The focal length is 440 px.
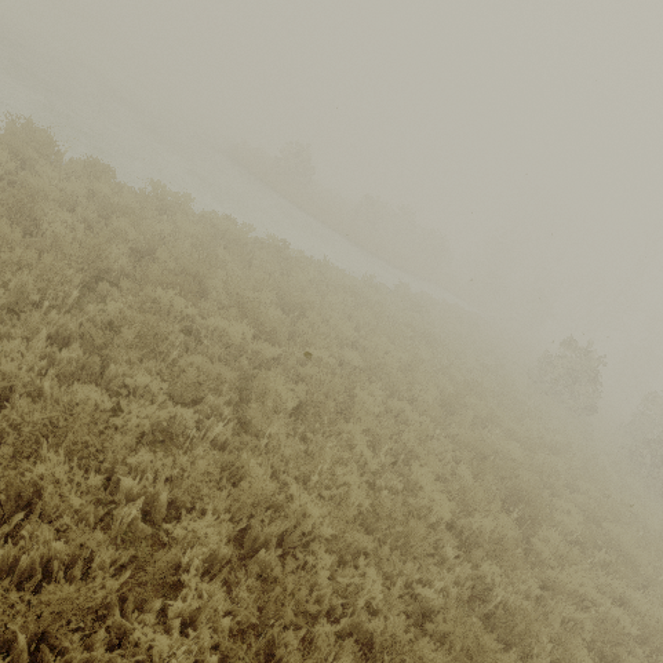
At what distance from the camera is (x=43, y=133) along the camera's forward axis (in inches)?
397

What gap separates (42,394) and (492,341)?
61.2 feet

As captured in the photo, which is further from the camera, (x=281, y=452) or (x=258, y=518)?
(x=281, y=452)

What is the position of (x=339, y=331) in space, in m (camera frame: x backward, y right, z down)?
(-10.10, 0.21, 0.03)

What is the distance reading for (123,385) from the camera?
4.94 metres

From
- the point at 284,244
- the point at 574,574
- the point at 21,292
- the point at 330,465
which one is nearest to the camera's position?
the point at 330,465

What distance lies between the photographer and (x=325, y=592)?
403 centimetres

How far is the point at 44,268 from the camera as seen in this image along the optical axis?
18.8 ft

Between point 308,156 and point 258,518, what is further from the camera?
point 308,156

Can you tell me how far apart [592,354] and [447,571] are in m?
14.7

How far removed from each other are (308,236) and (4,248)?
16.1 meters

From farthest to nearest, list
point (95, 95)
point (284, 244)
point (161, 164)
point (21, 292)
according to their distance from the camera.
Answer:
point (95, 95) → point (161, 164) → point (284, 244) → point (21, 292)

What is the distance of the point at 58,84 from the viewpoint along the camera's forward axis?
59.5 feet

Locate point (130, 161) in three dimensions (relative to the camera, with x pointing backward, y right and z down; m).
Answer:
(-14.91, -6.44, -5.39)

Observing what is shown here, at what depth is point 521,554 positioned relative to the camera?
21.2 ft

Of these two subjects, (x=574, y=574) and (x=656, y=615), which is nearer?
(x=574, y=574)

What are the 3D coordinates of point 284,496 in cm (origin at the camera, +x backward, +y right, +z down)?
(-466, -50, 180)

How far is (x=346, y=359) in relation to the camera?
910cm

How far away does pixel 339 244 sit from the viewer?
2363 cm
